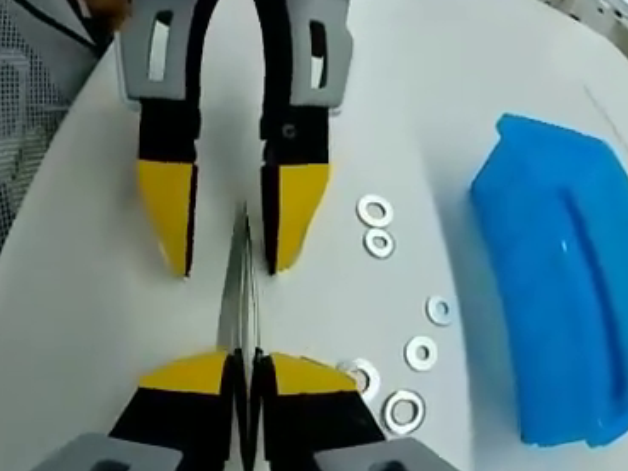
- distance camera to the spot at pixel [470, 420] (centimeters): 13.6
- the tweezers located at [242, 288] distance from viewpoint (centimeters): 14.9
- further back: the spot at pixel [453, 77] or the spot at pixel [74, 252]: spot at pixel [453, 77]
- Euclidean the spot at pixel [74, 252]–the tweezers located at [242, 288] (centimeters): 8.0
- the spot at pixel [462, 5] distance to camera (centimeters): 41.4
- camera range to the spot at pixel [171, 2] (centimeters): 9.9
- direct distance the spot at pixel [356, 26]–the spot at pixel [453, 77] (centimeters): 10.4
